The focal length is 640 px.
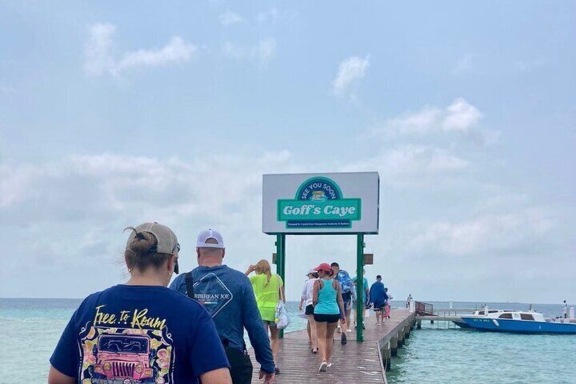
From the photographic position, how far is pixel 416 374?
20094mm

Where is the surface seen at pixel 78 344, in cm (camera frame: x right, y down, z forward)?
(-86, 63, 264)

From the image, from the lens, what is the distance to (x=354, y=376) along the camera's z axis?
9867 millimetres

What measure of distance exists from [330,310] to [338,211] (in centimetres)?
386

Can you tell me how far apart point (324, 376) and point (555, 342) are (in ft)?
110

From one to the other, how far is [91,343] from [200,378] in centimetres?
46

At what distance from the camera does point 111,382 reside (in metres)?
2.52

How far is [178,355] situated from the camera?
2502 mm

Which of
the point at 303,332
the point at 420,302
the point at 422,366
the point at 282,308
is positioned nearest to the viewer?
the point at 282,308

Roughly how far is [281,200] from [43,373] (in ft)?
46.1

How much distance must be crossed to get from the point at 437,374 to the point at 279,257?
30.0 ft

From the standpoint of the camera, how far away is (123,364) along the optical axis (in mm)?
2504

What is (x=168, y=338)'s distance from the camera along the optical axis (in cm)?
248

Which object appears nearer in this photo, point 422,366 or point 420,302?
point 422,366

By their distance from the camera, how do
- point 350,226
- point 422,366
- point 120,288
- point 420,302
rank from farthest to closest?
1. point 420,302
2. point 422,366
3. point 350,226
4. point 120,288

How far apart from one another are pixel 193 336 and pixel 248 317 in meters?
1.85

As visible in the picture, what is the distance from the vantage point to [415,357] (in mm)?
26031

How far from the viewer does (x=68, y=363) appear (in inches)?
107

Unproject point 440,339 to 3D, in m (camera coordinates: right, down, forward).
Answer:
(9.15, 8.84, 38.56)

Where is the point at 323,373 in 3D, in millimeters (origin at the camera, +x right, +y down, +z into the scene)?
(559, 2843, 10078)

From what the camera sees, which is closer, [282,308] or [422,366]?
[282,308]

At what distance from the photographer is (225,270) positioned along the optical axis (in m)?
4.43

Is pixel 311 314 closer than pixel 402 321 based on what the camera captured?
Yes
